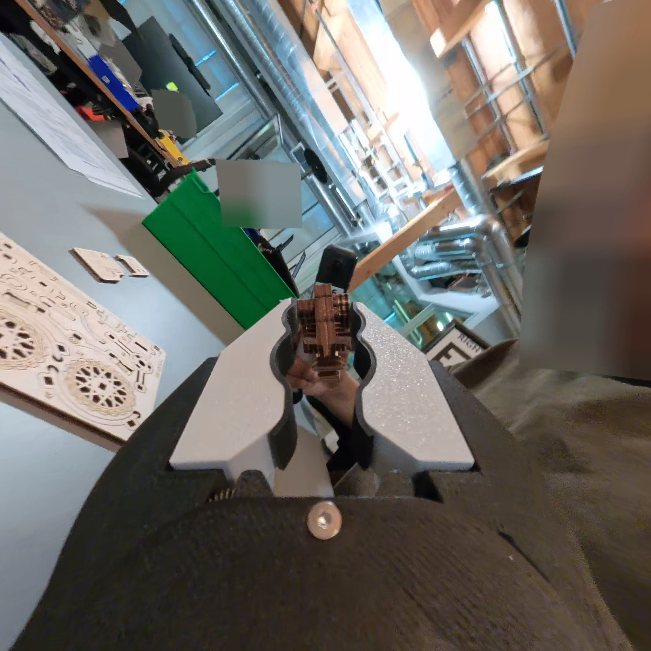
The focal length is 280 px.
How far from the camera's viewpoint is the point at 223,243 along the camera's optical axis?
421mm

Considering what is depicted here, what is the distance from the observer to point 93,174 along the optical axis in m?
0.354

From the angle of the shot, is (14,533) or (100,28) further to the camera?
(100,28)

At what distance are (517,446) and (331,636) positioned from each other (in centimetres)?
5.5

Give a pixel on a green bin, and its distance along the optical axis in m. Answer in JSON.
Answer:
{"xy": [218, 260], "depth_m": 0.430}

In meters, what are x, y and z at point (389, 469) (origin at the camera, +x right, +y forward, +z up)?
(0.016, 0.069, -0.036)

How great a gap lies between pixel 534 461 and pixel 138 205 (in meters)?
0.602

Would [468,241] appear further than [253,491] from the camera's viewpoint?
Yes

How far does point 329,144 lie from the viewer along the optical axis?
15.945ft

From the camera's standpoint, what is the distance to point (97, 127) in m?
2.424

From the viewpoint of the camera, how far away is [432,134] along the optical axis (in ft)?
8.078

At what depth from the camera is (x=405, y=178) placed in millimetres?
3923

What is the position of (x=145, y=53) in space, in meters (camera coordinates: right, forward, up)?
(-2.885, 4.625, 4.366)

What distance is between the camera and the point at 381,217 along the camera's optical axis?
182.06 inches

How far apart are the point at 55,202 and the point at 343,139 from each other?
16.205 ft

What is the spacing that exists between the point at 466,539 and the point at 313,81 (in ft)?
17.667

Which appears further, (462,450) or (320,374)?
(320,374)

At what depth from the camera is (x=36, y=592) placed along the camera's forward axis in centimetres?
7.5

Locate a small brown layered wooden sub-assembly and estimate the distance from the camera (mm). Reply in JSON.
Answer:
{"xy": [323, 335], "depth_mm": 136}
